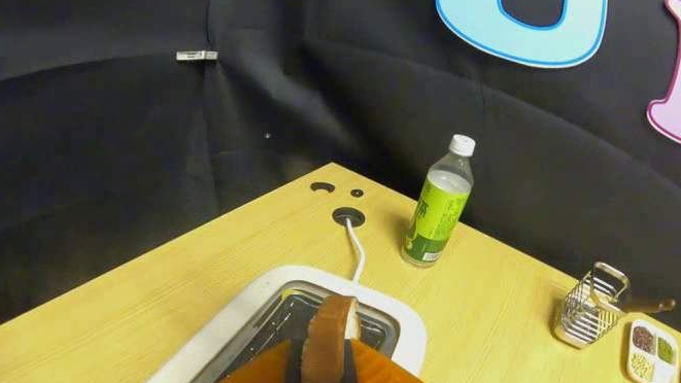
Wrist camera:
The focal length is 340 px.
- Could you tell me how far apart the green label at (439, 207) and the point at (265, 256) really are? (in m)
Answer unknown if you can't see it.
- 0.243 m
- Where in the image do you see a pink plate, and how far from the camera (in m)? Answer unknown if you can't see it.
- unknown
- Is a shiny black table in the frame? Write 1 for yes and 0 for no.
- 0
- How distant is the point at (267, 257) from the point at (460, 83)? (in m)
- 0.454 m
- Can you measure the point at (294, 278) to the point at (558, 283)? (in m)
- 0.507 m
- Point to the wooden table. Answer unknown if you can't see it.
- (112, 331)
